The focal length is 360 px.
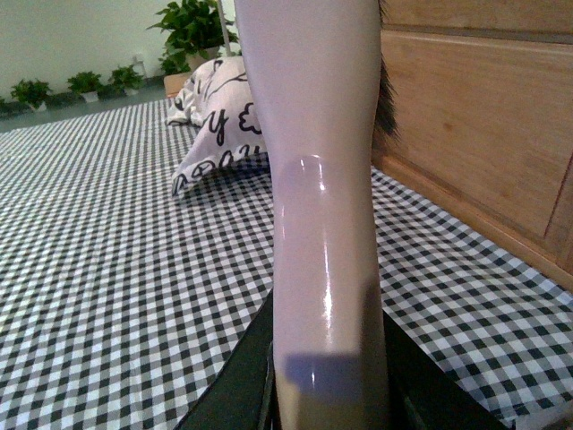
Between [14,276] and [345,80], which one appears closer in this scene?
[345,80]

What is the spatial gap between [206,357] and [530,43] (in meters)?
0.49

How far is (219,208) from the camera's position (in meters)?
0.65

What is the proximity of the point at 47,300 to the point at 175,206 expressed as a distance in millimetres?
263

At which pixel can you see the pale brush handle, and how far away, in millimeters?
(318, 206), 78 millimeters

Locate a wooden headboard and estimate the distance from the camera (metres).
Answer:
[483,134], 0.471 metres

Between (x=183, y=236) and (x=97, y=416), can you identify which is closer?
(x=97, y=416)

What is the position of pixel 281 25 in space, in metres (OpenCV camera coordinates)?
(-0.001, -0.051, 0.094)

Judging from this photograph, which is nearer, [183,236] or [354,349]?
[354,349]

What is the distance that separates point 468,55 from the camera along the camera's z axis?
1.524ft

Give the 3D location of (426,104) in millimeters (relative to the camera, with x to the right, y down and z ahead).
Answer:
(221, -182, 561)

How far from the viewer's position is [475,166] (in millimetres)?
496

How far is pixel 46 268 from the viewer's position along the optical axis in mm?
559

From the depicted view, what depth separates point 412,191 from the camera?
2.090 ft

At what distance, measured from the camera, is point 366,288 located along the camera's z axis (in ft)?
0.24

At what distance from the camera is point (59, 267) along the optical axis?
1.827ft

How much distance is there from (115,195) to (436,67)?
65.1cm

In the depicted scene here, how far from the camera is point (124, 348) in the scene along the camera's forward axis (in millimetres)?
404

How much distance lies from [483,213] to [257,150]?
0.41 m
